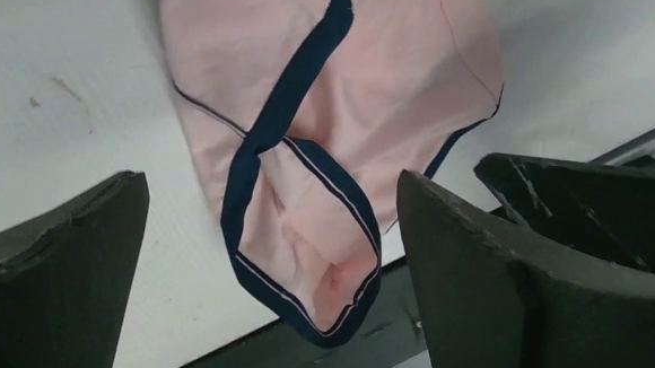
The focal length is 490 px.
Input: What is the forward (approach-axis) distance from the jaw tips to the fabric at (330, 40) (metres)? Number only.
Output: 0.093
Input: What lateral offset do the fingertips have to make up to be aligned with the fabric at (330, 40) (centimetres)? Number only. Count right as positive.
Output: 2.7
